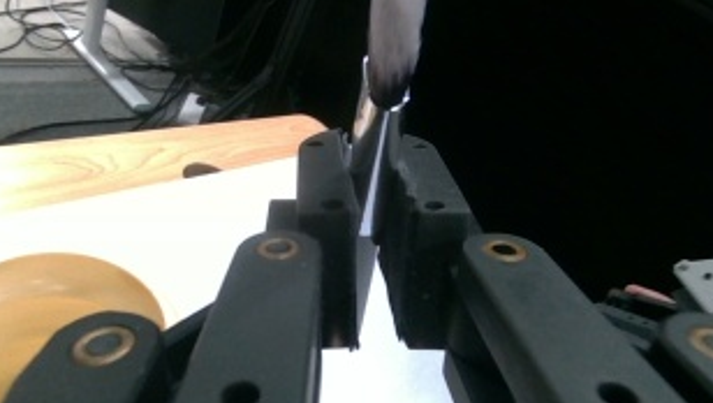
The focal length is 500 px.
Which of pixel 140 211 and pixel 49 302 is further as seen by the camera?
pixel 140 211

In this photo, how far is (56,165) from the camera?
418mm

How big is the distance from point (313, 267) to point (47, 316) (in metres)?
0.21

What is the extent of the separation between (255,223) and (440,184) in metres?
0.37

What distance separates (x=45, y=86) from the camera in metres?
1.62

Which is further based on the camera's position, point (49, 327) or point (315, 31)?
point (315, 31)

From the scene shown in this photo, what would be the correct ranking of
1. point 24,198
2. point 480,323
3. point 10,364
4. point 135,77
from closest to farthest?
point 480,323
point 10,364
point 24,198
point 135,77

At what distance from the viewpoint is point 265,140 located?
0.62m

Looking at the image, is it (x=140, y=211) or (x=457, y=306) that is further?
(x=140, y=211)

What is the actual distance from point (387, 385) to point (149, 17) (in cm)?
203.5

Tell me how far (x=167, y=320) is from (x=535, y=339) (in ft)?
0.59

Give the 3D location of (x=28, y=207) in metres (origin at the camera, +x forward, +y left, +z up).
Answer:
(0.367, 0.248, -0.004)

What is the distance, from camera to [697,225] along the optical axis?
1.10m

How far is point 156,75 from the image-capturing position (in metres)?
2.02

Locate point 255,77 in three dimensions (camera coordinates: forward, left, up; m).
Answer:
(1.806, 0.363, 0.443)

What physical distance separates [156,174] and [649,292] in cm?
44.0

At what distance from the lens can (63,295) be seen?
0.22m

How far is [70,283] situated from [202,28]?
6.037 ft

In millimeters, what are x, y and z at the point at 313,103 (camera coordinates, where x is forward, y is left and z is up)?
(1658, 142, 321)

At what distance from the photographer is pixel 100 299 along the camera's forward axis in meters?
0.23

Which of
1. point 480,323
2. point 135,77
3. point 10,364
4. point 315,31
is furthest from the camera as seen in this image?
point 135,77

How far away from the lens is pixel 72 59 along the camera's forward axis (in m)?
1.84

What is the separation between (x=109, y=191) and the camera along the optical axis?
16.67 inches
